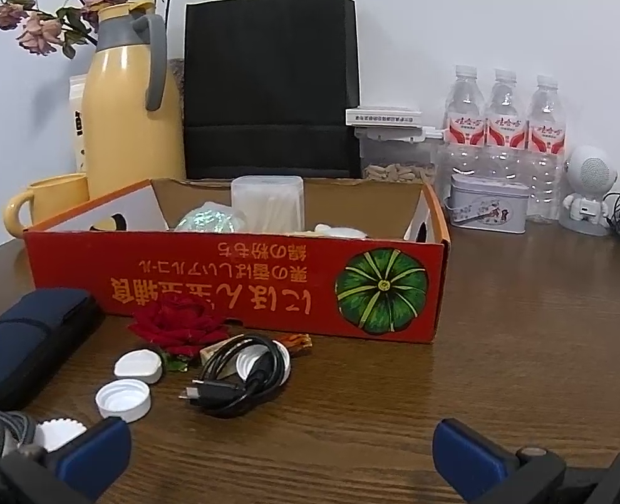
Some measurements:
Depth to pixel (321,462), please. 7.7 inches.
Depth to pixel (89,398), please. 9.3 inches.
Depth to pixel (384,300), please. 11.5 inches.
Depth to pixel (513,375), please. 10.4 inches.
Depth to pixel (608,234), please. 23.9 inches.
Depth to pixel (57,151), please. 34.5 inches.
